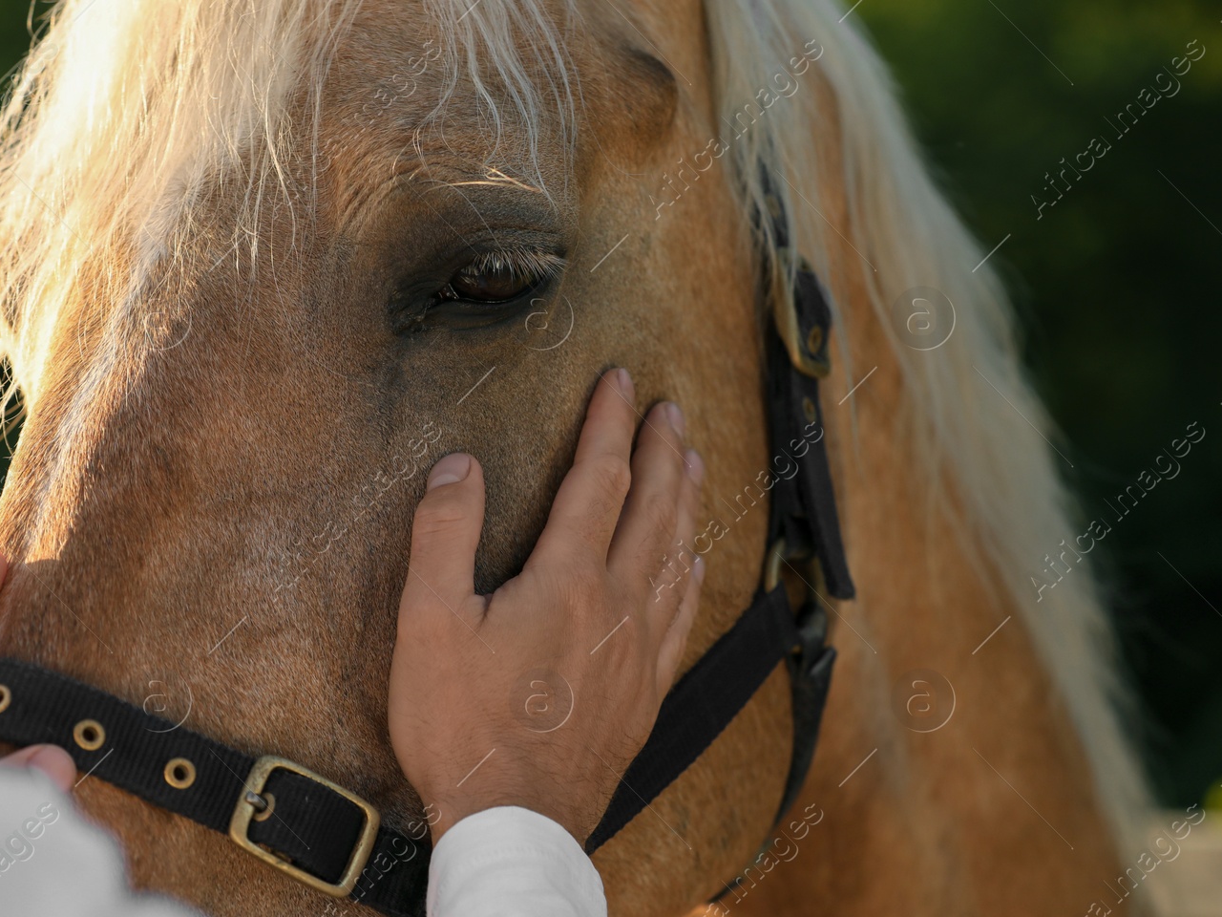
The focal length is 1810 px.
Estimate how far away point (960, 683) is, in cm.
83.9
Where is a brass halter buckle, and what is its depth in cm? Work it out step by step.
Location: (288, 865)
Edge pixels: (240, 790), (365, 865)
Apparent size = √((365 − 240)² + (865 − 790)²) = 146 px
Physical size ≈ 4.8 cm
Distance = focal length × physical size / apparent size = 1810 × 4.8 / 146 = 59.5 cm
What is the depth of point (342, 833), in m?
0.608
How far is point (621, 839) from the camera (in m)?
0.694
